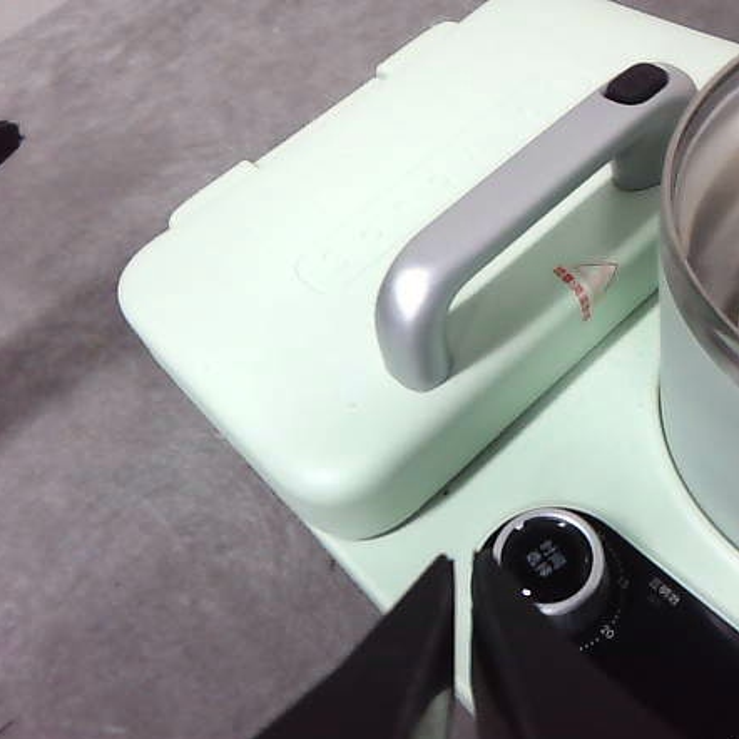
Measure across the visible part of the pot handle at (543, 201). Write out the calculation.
True size ≈ 13.4 cm
Edges: (381, 352), (682, 72)
Size in pixels = √((682 - 381)² + (352 - 72)²) = 411 px
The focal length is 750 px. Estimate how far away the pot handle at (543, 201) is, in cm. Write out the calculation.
Distance from the camera = focal length · true size / size in pixels = 750 · 13.4 / 411 = 24.5 cm
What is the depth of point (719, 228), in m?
0.221
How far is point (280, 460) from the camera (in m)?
0.244
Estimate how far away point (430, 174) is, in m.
0.301
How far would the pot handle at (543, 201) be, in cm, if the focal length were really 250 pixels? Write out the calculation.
Distance from the camera = focal length · true size / size in pixels = 250 · 13.4 / 411 = 8.2 cm
